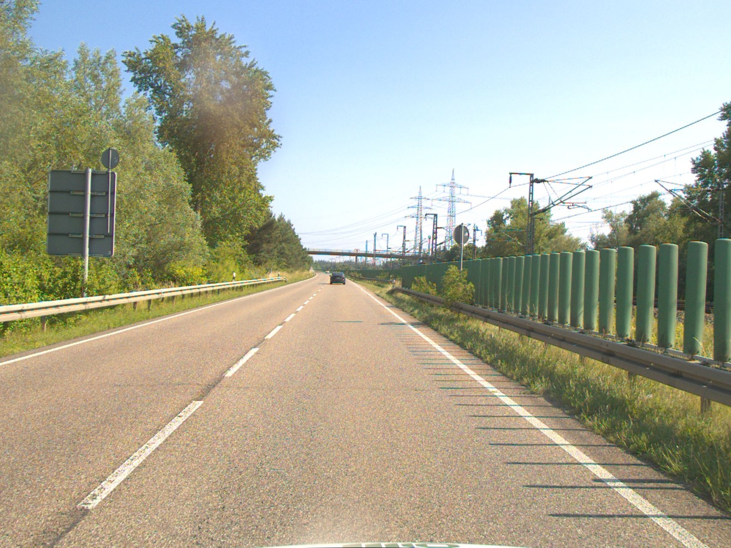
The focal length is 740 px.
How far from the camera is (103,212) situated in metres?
22.6

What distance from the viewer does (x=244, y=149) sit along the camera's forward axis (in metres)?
67.9

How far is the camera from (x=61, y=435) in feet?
22.0

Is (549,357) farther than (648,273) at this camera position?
Yes

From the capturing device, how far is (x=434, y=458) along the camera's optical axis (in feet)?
20.1

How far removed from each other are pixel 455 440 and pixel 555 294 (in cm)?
733

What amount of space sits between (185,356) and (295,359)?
2.03m

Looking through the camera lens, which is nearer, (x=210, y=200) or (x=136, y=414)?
(x=136, y=414)

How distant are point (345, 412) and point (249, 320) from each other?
1513 centimetres

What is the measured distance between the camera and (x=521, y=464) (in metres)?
6.06

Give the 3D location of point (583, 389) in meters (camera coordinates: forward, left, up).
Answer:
(8.89, -2.62, -1.33)

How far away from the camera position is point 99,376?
10.6 m

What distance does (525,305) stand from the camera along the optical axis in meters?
15.5

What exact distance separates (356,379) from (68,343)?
7589 millimetres

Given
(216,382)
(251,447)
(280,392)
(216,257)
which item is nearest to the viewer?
(251,447)

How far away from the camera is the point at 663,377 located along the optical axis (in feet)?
26.8

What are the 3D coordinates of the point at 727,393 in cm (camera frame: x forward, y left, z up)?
(682, -334, -105)

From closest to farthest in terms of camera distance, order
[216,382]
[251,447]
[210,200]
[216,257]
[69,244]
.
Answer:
[251,447] → [216,382] → [69,244] → [216,257] → [210,200]

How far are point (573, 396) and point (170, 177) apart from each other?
43.3m

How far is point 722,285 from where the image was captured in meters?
7.57

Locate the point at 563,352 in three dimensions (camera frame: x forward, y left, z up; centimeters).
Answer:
(1272, -341, -129)

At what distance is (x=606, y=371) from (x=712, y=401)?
2776 mm

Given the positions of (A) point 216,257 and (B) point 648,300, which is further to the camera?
(A) point 216,257
